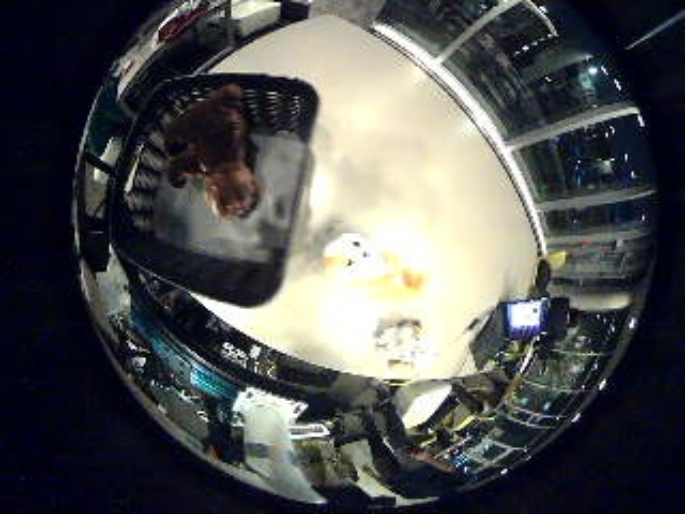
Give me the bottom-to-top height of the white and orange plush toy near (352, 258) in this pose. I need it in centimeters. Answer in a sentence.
I'd say 8.4 centimeters.

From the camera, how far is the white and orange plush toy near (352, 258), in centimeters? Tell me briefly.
Roughly 24.7 centimeters from the viewpoint.

